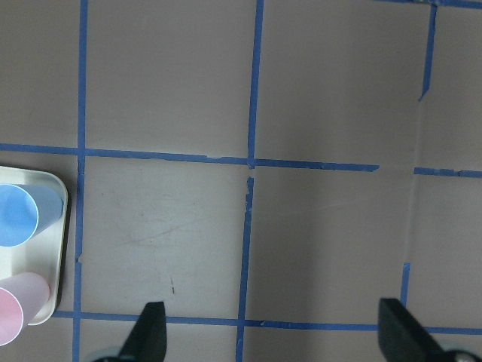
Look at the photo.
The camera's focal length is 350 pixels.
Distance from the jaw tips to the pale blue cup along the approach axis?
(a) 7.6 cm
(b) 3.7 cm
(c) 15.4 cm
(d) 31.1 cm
(d) 31.1 cm
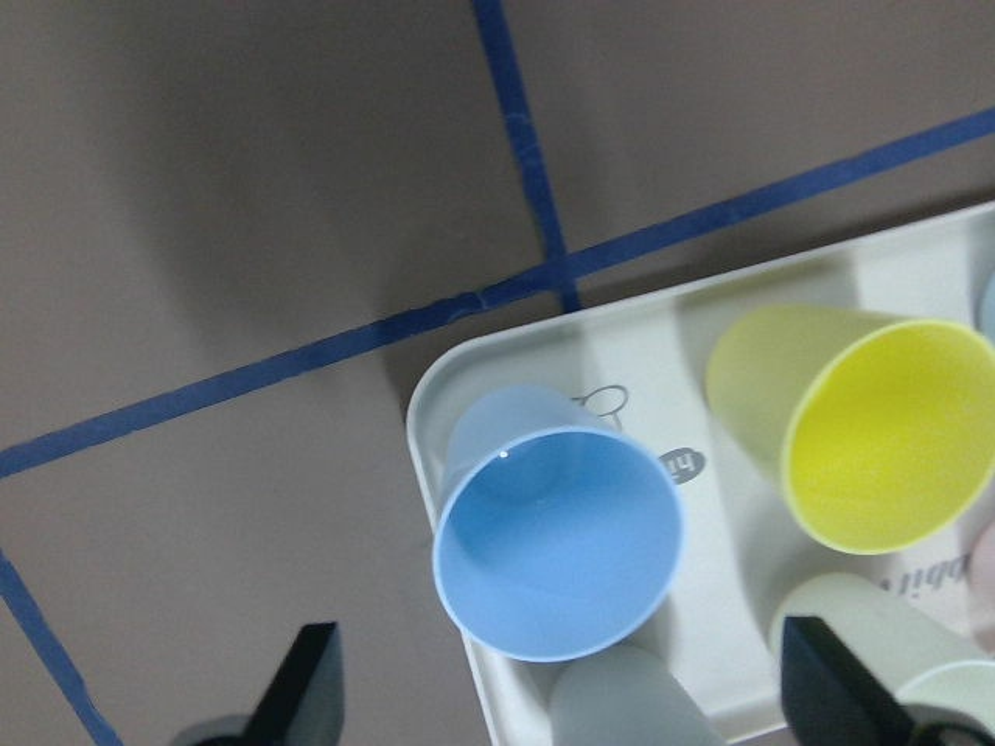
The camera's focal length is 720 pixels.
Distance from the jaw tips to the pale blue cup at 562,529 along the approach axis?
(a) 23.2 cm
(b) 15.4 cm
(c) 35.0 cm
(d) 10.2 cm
(d) 10.2 cm
